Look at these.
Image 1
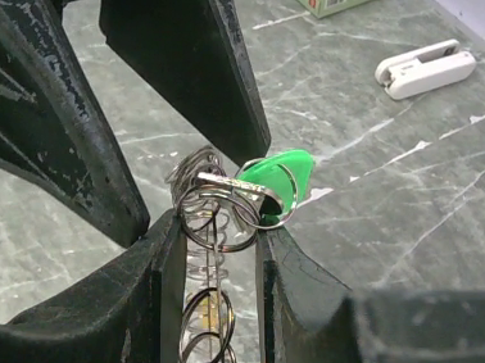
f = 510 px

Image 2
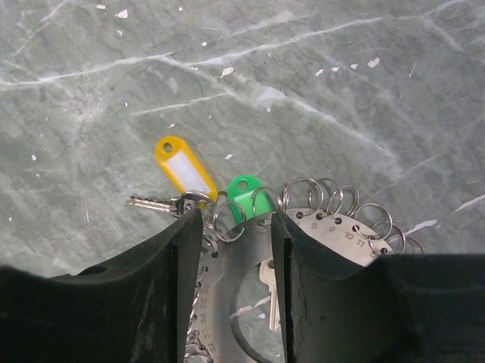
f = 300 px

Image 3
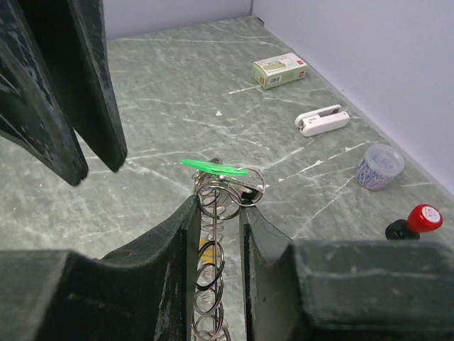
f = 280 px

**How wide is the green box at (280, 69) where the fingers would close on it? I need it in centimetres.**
6.4 cm

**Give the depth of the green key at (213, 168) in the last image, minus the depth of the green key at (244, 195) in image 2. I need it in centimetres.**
-4.8 cm

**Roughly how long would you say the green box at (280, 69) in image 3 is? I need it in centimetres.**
12.0 cm

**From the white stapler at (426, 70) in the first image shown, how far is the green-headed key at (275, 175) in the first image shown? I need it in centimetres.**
42.9 cm

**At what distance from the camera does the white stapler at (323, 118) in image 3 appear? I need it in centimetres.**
51.9 cm

